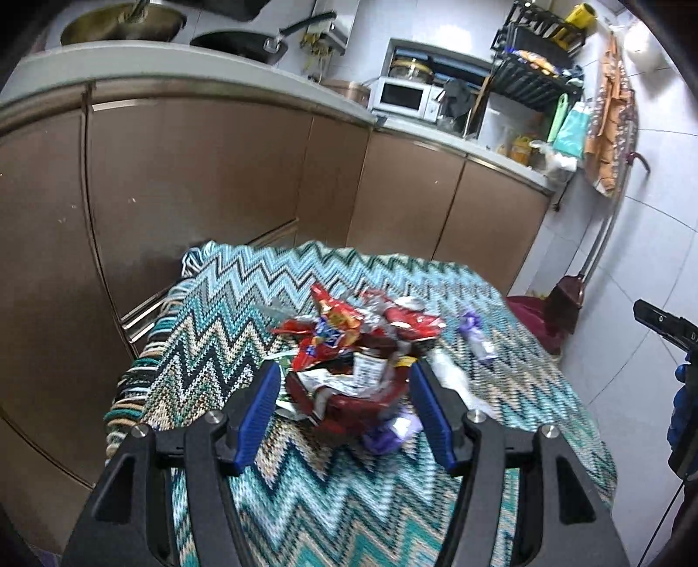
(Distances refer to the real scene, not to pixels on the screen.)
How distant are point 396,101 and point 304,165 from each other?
3.947 feet

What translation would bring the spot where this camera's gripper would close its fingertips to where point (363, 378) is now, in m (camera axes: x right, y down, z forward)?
(0.015, 0.038, 0.091)

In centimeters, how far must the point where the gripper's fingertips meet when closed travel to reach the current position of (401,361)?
9.8

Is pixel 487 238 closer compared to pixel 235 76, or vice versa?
pixel 235 76

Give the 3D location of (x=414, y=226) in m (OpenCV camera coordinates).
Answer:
(0.331, -0.325, 1.238)

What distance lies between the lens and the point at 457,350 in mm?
348

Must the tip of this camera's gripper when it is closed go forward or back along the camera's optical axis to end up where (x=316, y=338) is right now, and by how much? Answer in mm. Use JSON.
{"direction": "forward", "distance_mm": 103}

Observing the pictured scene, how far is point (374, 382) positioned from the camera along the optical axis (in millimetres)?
215

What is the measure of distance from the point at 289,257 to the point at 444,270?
0.320 meters

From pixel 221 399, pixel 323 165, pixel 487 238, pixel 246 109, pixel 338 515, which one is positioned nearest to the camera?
pixel 338 515

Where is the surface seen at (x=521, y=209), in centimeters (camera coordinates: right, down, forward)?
(81.3, -39.0, 100.0)

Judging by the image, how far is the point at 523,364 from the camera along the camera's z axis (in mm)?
344

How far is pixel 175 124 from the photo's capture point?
0.845 ft

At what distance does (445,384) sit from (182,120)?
0.479 metres

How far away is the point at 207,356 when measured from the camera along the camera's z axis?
248 millimetres

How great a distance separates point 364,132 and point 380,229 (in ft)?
1.593

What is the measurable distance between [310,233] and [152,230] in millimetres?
627

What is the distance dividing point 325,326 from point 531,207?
1223 mm

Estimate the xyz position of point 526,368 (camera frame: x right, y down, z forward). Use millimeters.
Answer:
(282, 116, 337)

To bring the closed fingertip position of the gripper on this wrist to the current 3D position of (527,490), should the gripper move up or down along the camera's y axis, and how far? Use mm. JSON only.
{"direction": "down", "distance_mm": 24}

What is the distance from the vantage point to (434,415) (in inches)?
3.20

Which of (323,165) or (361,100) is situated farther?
(361,100)

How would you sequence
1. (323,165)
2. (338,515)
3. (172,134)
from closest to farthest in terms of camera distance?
(338,515) < (172,134) < (323,165)

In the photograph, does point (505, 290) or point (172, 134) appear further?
point (505, 290)

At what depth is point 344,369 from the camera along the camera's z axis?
239 millimetres

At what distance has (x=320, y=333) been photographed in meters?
0.234

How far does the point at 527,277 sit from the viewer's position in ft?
3.471
